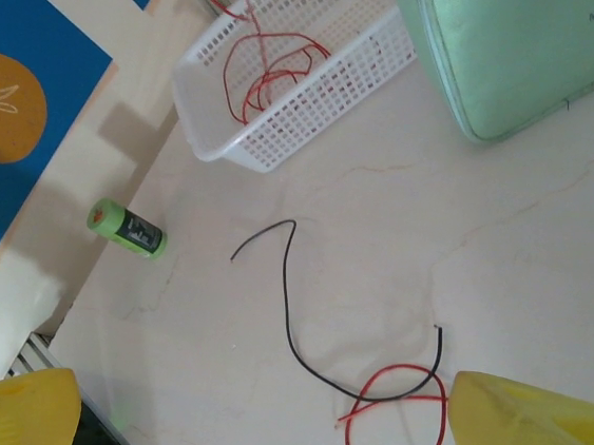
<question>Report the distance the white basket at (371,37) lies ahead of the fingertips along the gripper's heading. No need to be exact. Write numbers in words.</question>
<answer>Three hundred ninety-six millimetres.</answer>
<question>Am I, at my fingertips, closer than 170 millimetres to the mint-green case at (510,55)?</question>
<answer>Nope.</answer>
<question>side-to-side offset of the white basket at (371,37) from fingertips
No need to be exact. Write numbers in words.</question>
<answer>Right: one hundred nine millimetres.</answer>
